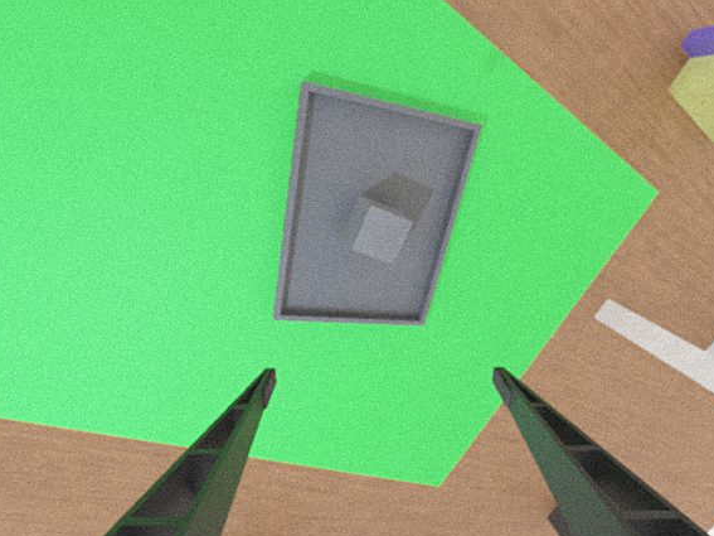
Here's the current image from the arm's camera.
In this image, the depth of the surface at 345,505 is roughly 172.3 centimetres.
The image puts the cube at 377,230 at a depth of 36.1 centimetres.
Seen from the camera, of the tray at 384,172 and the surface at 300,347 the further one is the surface at 300,347.
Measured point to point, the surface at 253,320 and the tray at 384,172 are 23.6 centimetres apart.
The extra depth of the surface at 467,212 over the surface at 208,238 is 5.7 centimetres.
